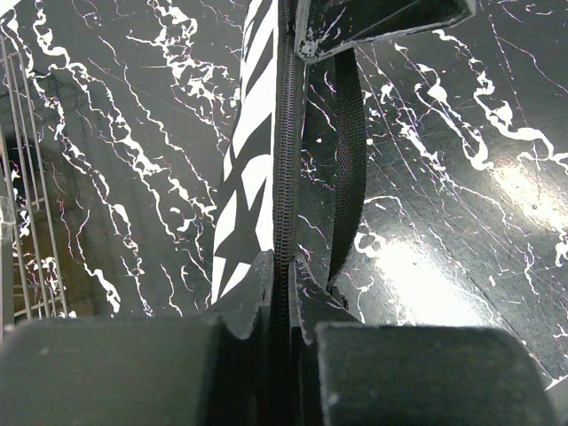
What is the depth value of the surface at column 225, row 51 (millimeters)? Return JSON.
Answer:
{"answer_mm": 383}
What is the depth value of the surface at column 301, row 311 (millimeters)? Return JSON.
Answer:
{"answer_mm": 83}
What is the depth value of the surface at column 458, row 298 (millimeters)? Return JSON.
Answer:
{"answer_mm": 301}
What is the depth value of the surface at column 123, row 306 (millimeters)? Return JSON.
Answer:
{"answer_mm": 360}
What is the depth value of the surface at column 453, row 239 (millimeters)? Return JSON.
Answer:
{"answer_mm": 309}
What is the depth value of the surface at column 89, row 335 (millimeters)? Return JSON.
Answer:
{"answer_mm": 33}
From where this photo was taken, how far away is the surface at column 466, row 303 (millimeters)? Return JSON.
Answer:
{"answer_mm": 299}
